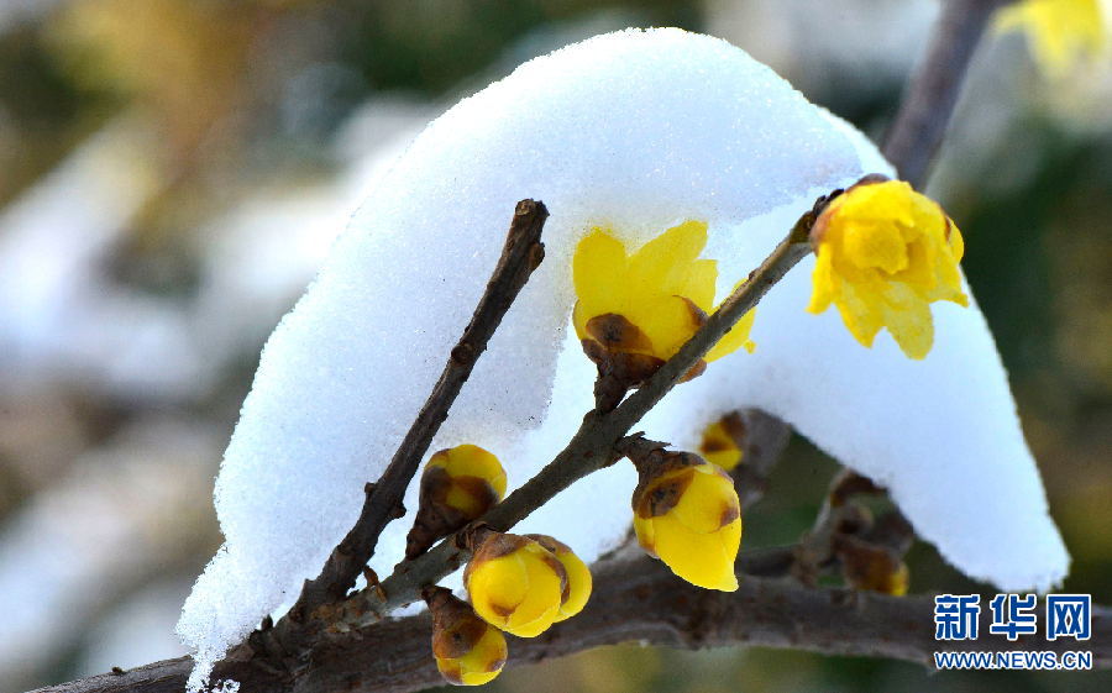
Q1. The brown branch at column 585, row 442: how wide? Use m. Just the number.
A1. 0.005

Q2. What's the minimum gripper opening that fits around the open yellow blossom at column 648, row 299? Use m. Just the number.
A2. 0.020

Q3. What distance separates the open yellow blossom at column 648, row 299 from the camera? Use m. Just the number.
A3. 0.168

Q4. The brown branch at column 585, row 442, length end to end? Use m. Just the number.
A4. 0.073

